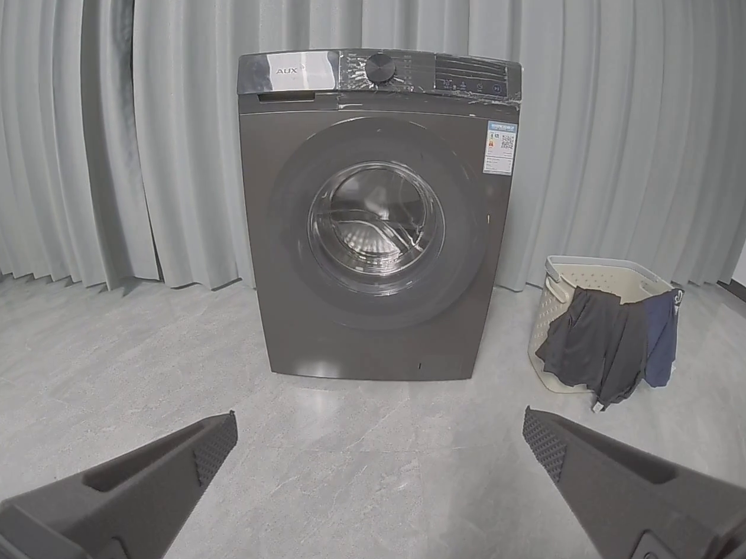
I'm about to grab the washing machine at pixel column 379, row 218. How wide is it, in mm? ~580 mm
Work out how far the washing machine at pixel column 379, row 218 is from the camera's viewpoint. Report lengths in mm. ~673 mm
